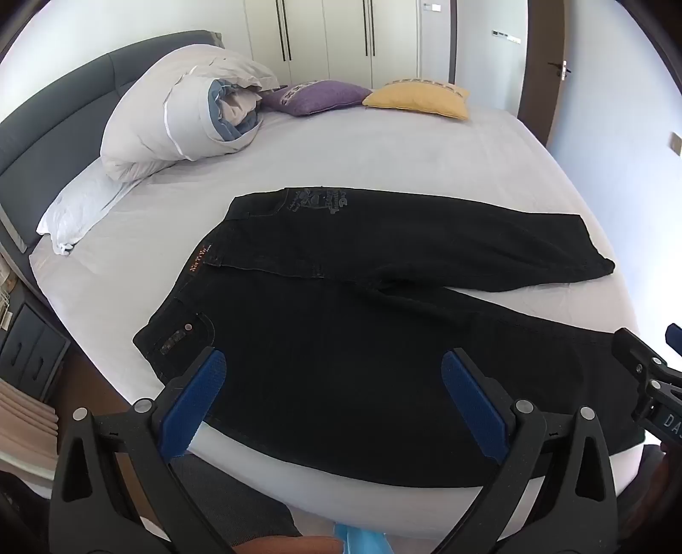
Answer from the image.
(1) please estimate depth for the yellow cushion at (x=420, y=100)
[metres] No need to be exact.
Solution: 0.87 metres
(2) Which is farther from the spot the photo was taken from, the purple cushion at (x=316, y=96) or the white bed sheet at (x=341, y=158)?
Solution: the purple cushion
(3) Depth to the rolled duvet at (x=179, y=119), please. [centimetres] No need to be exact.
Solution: 57 centimetres
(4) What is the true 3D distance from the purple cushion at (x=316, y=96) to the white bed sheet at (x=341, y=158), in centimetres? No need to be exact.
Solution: 52 centimetres
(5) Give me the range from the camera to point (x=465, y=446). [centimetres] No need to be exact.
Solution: 20 centimetres
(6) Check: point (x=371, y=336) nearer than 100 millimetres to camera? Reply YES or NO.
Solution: NO
